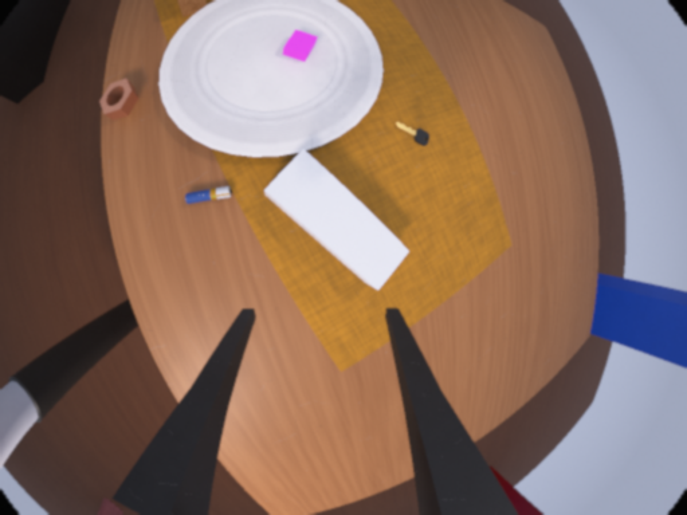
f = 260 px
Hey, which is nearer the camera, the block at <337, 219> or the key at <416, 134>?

The block.

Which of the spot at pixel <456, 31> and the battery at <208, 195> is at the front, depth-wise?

The battery at <208, 195>.

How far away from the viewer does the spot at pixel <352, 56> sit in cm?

22.6 cm.

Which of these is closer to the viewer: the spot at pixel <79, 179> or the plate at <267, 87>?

The plate at <267, 87>.

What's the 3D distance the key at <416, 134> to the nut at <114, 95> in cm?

35.1 cm.

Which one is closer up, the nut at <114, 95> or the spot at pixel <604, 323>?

The nut at <114, 95>.

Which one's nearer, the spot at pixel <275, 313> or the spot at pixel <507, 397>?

The spot at pixel <275, 313>.

